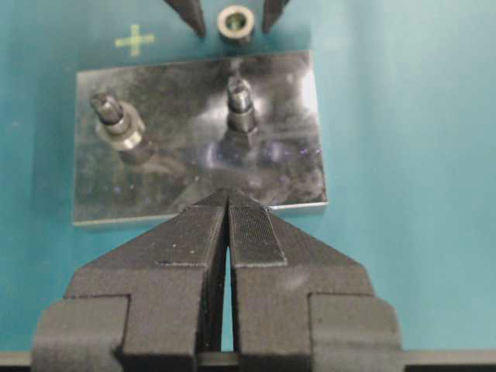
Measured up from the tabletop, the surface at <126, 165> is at 0.022m.
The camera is 0.298m above the tabletop.
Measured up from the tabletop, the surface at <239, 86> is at 0.076m.
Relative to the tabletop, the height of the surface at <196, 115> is 0.022m.
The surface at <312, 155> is 0.022m above the tabletop.
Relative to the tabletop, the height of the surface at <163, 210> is 0.022m.
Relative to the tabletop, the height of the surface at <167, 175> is 0.022m.
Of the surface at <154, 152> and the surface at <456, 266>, the surface at <456, 266> is lower.
